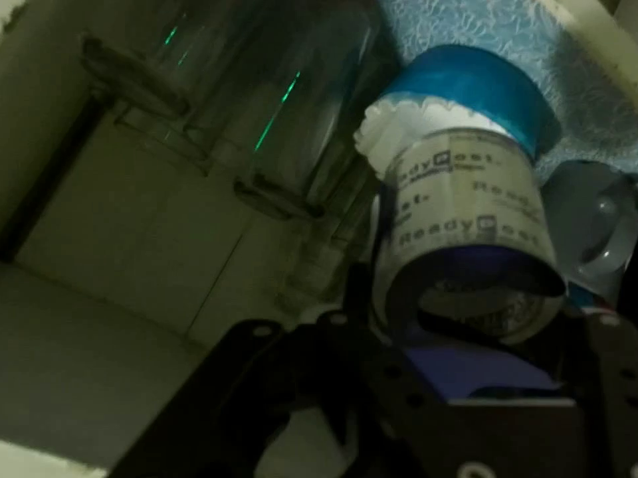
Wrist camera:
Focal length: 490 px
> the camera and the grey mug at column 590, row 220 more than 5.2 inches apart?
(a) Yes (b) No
a
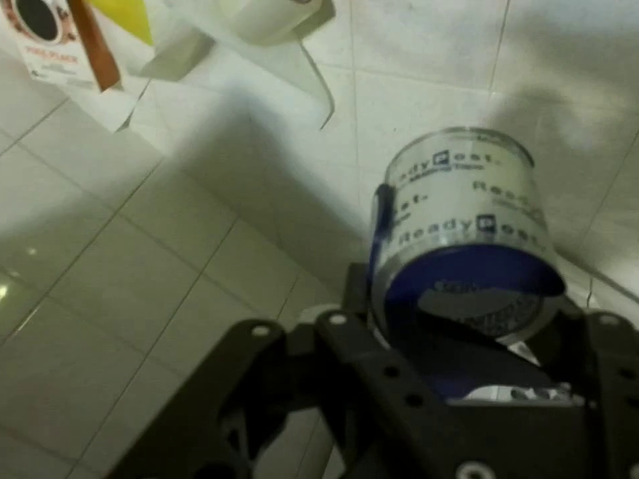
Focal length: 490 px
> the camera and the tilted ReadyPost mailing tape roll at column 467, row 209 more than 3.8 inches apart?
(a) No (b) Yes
b
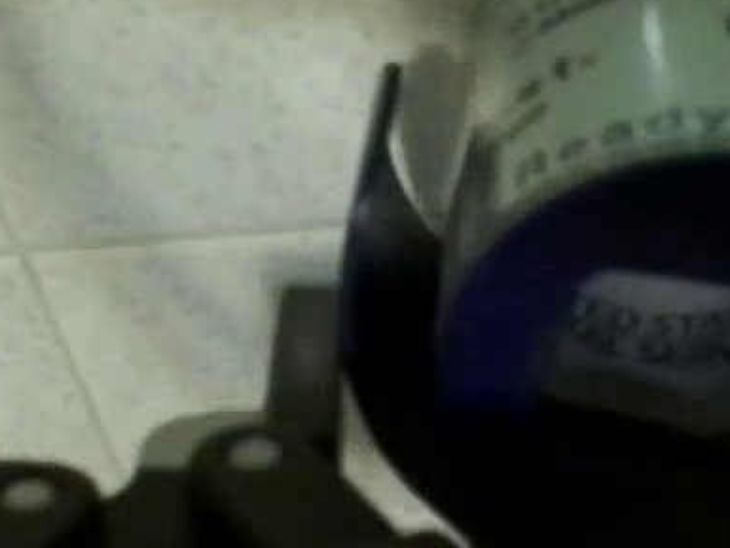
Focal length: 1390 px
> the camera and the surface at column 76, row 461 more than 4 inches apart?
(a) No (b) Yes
b
